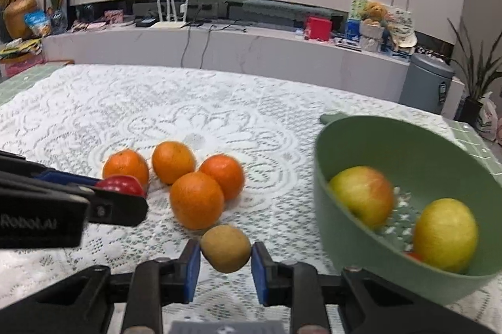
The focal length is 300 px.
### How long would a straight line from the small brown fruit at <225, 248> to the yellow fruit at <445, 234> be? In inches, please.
7.2

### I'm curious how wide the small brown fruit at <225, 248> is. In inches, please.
0.9

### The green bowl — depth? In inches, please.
10.6

